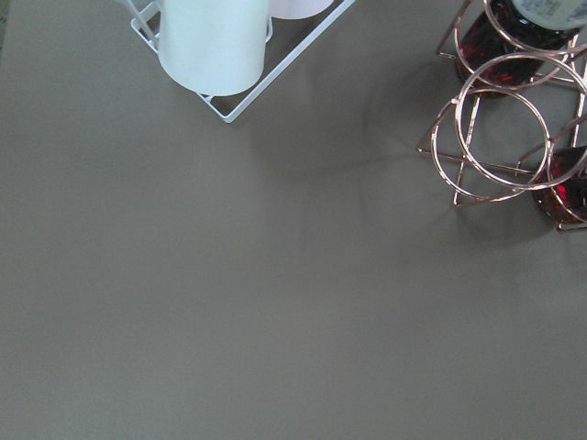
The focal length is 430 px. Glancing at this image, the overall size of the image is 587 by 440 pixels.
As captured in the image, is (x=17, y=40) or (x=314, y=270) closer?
(x=314, y=270)

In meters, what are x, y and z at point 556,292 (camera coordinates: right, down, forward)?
(0.226, 0.061, 0.366)

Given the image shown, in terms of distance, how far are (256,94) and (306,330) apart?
8.70 inches

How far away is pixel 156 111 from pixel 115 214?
10.5cm

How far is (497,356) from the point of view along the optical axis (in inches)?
14.41

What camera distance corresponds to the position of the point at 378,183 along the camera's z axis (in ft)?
1.261

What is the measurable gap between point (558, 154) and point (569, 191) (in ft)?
0.139

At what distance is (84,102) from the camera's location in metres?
0.411

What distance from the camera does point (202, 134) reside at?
400 millimetres

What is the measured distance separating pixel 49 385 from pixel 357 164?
13.78 inches

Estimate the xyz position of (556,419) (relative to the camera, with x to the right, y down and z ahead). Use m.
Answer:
(0.222, 0.167, 0.358)

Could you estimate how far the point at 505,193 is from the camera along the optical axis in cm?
37.2

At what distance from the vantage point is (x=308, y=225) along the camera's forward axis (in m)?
0.386

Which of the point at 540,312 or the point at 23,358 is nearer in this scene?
the point at 540,312

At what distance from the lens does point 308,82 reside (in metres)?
0.396

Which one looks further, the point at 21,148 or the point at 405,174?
the point at 21,148

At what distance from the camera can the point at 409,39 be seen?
0.391 meters

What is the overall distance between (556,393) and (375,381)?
0.152m

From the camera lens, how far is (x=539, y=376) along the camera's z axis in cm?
36.2

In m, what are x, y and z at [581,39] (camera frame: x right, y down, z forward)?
(0.258, -0.164, 0.379)

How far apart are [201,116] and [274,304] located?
7.39 inches
